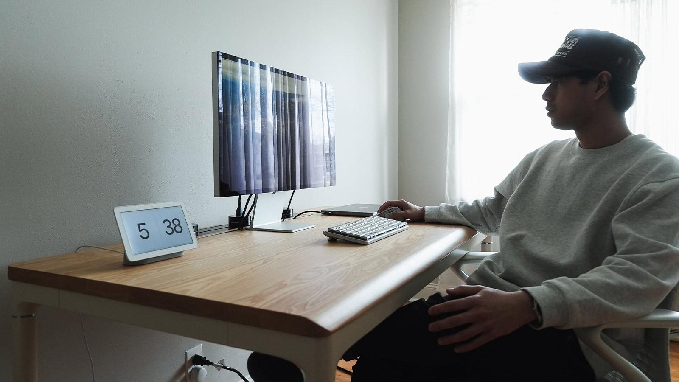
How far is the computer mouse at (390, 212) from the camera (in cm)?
160.2
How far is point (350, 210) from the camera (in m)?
1.739
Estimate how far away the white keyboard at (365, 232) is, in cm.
123.2
